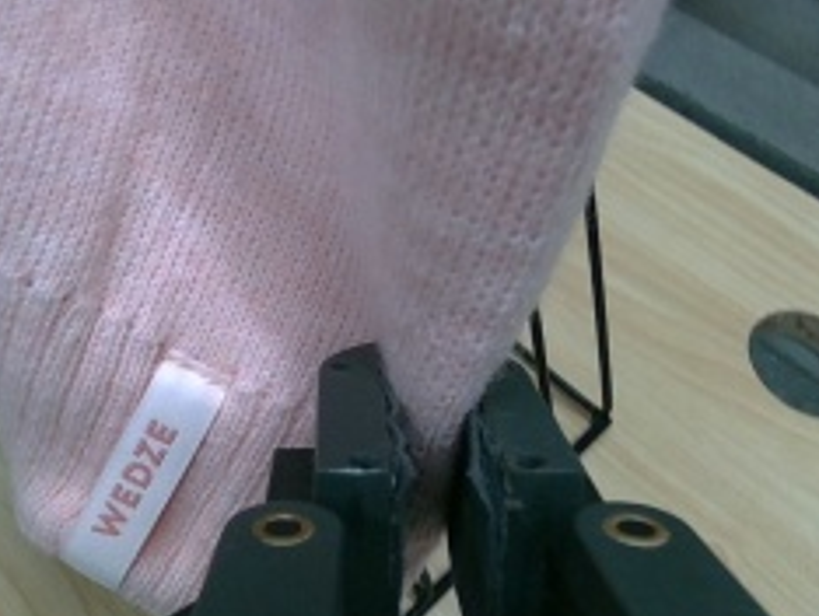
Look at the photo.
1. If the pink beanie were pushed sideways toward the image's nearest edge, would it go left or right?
Left.
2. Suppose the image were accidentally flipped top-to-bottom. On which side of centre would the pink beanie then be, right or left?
Left.
